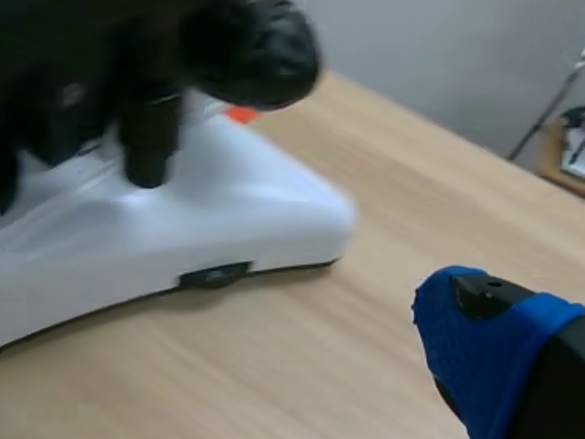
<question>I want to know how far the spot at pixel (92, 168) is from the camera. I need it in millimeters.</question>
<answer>284 millimeters</answer>
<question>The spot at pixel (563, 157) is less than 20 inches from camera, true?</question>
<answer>no</answer>
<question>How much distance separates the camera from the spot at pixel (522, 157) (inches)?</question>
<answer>53.5 inches</answer>
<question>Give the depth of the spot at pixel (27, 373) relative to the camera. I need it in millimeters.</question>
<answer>276 millimeters</answer>
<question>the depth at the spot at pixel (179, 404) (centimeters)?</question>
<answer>28.6 centimeters</answer>
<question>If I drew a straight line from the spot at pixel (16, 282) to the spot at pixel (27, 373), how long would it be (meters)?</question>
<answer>0.054 meters</answer>
